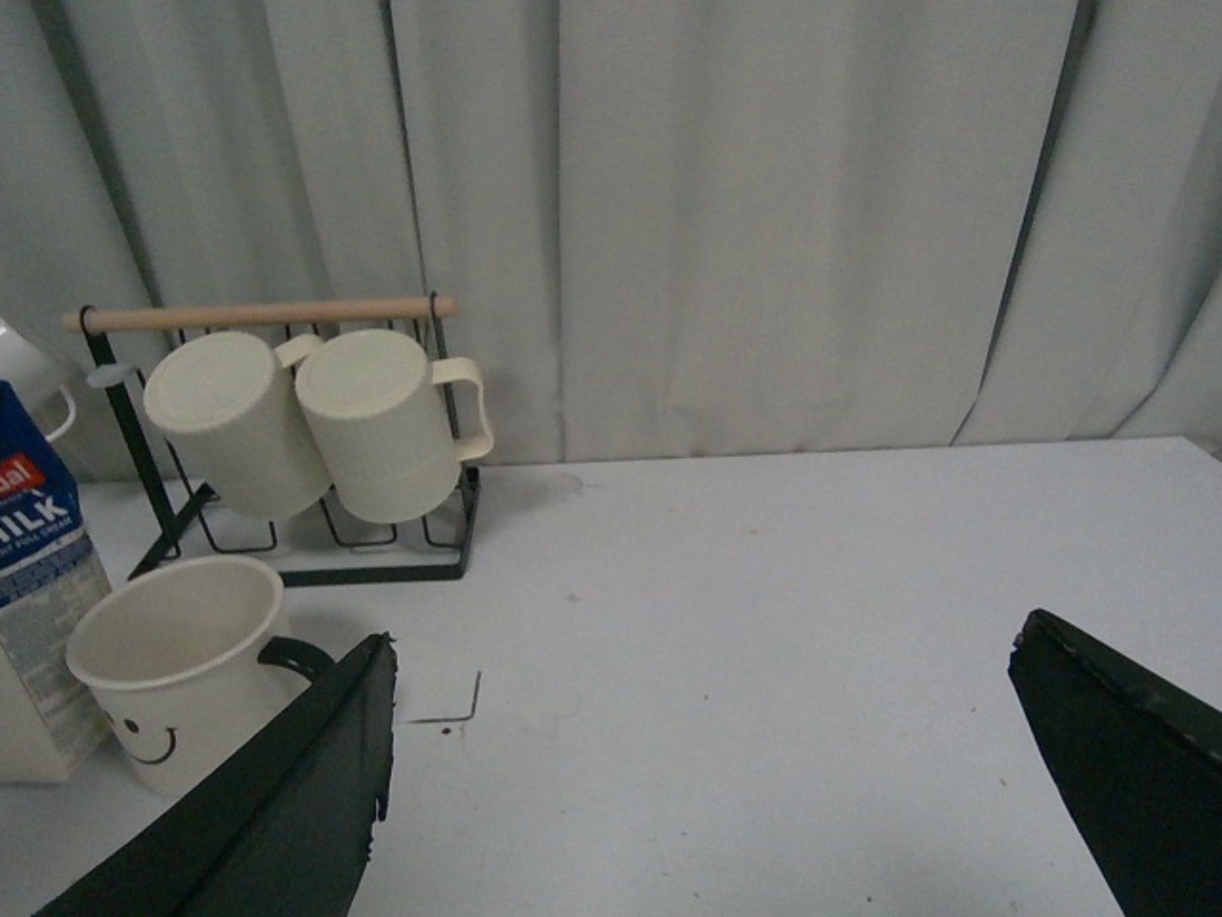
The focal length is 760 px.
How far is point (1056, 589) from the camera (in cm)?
50.4
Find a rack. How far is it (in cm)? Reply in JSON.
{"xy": [417, 314], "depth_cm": 48.0}
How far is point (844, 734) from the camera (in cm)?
40.5
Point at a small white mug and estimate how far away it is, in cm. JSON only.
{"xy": [218, 396], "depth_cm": 41.9}
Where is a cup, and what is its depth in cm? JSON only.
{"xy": [176, 650], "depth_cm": 40.4}
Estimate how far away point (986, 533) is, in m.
0.557
